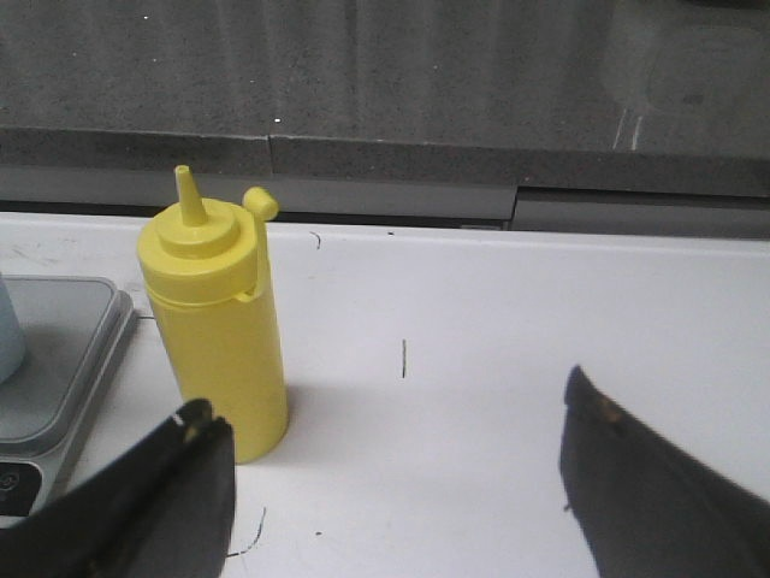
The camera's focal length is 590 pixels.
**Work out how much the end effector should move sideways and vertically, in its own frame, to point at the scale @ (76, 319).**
The gripper should go 0.220 m to the left and 0.106 m down.

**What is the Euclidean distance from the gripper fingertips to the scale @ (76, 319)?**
I estimate 0.373 m.

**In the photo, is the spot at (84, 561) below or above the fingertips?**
In the photo, the spot at (84, 561) is below the fingertips.

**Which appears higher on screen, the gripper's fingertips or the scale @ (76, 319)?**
The scale @ (76, 319) is higher in the photo.

